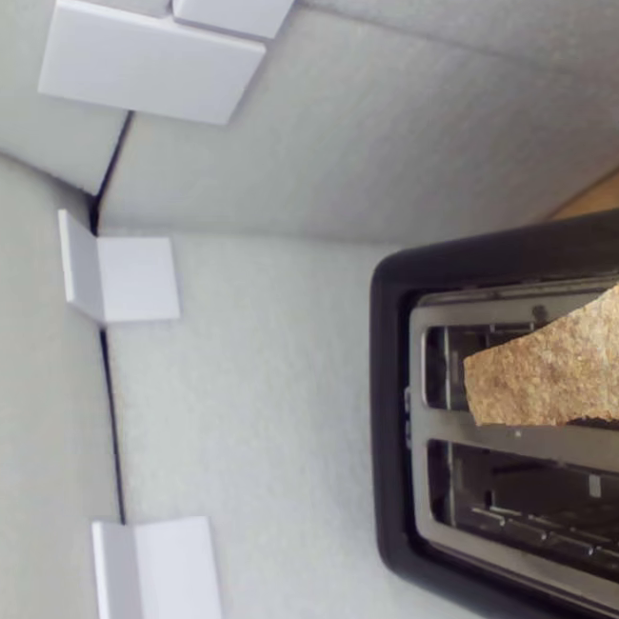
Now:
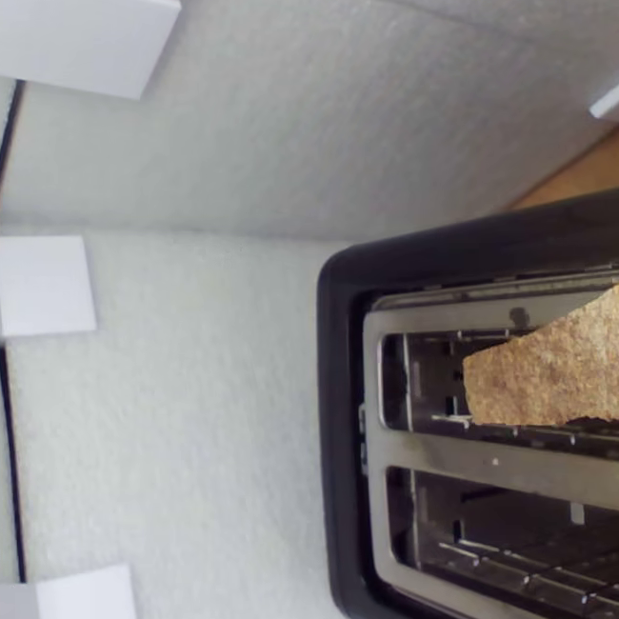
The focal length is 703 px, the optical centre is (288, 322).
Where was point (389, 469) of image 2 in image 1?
[430, 442]
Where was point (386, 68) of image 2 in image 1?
[436, 96]
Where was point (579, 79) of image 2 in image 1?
[612, 103]
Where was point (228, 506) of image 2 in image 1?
[289, 473]
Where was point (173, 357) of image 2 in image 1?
[244, 344]
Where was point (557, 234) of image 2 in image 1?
[574, 245]
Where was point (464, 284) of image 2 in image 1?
[496, 285]
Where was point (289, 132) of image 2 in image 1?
[350, 150]
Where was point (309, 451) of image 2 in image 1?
[361, 430]
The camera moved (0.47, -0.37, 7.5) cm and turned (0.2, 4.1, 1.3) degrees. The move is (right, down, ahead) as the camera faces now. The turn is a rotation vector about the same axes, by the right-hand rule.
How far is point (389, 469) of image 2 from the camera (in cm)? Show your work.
Match in image 1: (430, 442)
Lens distortion: small
Without the rotation = (430, 442) rotated by (-0.2, -4.1, -1.3) degrees = (381, 440)
Disparity in y = 440 − 469 = -29 px
Pixels from centre = 440 − 322 = 118 px
Depth = (focal length × move down − pixels from centre × move ahead) ÷ disparity = (703 × (-0.37) − 118 × 7.5) ÷ (-29) = (-260.11 − 885) ÷ (-29) = -1145.11 ÷ (-29) = 39.5 cm
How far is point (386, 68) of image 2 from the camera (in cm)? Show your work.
Match in image 1: (436, 96)
Lens distortion: small
Without the rotation = (436, 96) rotated by (-0.2, -4.1, -1.3) degrees = (379, 99)
Disparity in y = 99 − 68 = 31 px
Pixels from centre = 99 − 322 = -223 px
Depth = (focal length × move down − pixels from centre × move ahead) ÷ disparity = (703 × (-0.37) − (-223) × 7.5) ÷ 31 = (-260.11 − (-1672.5)) ÷ 31 = 1412.39 ÷ 31 = 45.6 cm
